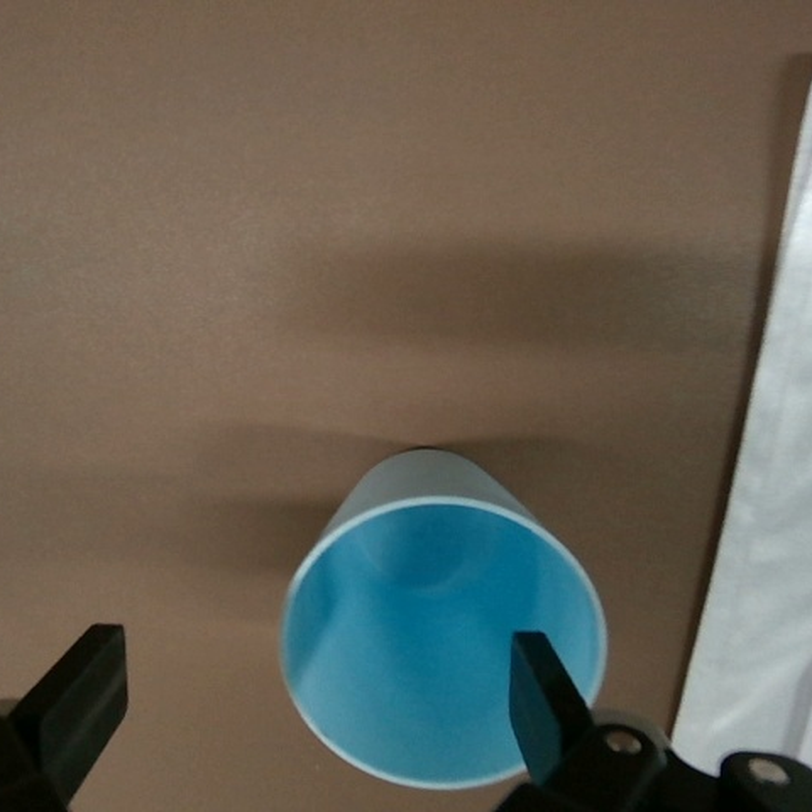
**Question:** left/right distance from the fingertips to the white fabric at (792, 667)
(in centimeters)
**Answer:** Right 16.7cm.

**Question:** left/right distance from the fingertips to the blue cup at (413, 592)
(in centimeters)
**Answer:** Right 2.9cm.

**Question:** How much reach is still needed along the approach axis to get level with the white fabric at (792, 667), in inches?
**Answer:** 2.7in.

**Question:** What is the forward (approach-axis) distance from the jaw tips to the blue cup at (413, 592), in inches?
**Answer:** 2.9in.

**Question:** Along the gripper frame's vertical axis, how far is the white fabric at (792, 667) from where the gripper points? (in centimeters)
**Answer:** Down 3.6cm.

